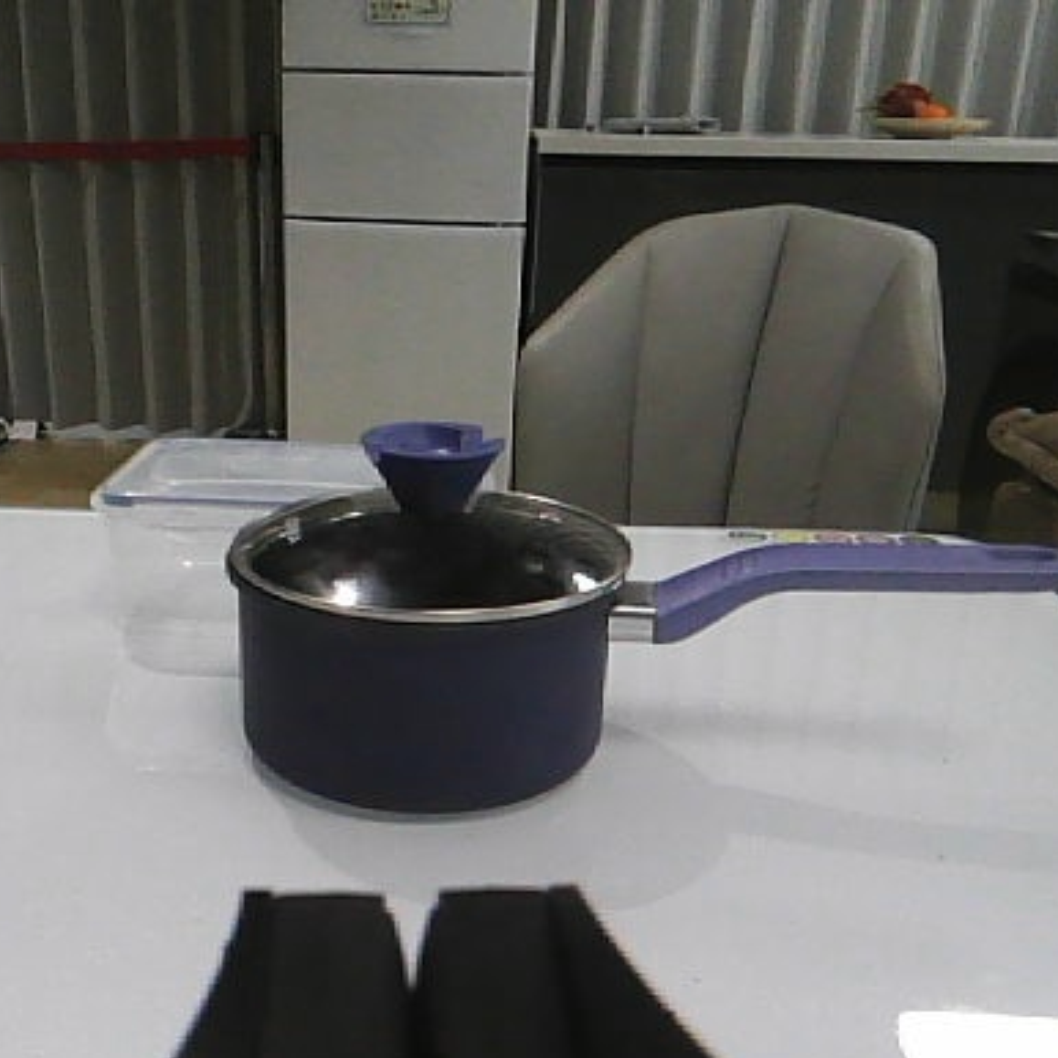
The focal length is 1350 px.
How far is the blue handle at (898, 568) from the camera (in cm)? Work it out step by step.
Actual span ≈ 15.8 cm
Edges: (657, 602), (1051, 548)
Span in the image = √((1051 - 657)² + (602 - 548)²) = 398 px
Depth = focal length × actual span / span in the image = 1350 × 15.8 / 398 = 53.6 cm
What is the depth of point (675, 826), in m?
0.548
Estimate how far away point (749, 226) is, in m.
1.597
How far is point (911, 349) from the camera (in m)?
1.420
